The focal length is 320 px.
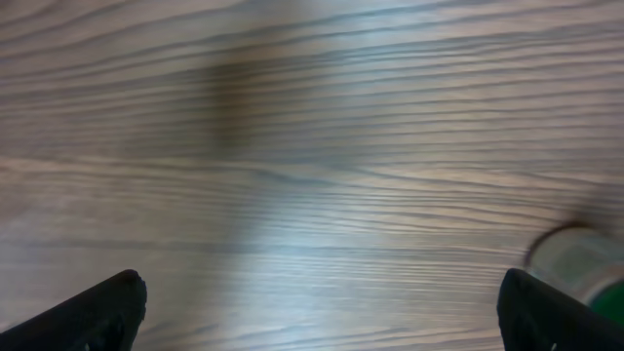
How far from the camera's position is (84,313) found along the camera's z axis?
2.69 inches

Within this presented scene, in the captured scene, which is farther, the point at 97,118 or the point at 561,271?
the point at 561,271

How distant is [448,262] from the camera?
27.3cm

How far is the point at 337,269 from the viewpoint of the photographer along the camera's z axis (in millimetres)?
273

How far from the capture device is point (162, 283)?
0.897ft

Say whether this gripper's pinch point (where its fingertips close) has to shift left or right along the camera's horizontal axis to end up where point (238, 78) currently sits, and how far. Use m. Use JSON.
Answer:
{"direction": "left", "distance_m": 0.048}

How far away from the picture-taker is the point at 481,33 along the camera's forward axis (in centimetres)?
20.1

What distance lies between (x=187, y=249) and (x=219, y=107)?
0.122m

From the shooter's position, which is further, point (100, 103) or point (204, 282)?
point (204, 282)

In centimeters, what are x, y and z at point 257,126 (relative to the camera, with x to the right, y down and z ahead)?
(-3.8, -3.5, 22.1)

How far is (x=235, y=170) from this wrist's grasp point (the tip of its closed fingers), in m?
0.155

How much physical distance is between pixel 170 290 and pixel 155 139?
138 mm

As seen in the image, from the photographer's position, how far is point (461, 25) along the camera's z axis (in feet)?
0.653

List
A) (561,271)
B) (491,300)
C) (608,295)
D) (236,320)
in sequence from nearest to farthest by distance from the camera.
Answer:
(491,300) < (608,295) < (561,271) < (236,320)

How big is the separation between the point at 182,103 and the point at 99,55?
0.189 feet

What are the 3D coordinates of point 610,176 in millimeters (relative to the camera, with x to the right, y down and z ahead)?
(232, 0, 244)

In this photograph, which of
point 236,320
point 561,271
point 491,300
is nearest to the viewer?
point 491,300

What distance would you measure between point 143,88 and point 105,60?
0.027m

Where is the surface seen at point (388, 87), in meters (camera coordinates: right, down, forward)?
(0.051, -0.060, 0.213)

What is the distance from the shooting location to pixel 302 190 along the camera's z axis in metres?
0.242

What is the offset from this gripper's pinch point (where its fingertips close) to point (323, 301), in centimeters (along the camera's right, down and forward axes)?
(1.0, 8.0, 19.1)

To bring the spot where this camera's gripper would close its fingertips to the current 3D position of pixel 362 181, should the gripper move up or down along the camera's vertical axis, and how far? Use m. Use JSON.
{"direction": "up", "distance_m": 0.030}

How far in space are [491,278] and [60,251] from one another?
1.210ft

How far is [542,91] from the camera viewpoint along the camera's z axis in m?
0.217

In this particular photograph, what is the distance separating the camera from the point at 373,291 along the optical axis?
28.3 cm

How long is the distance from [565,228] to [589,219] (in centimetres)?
1.9
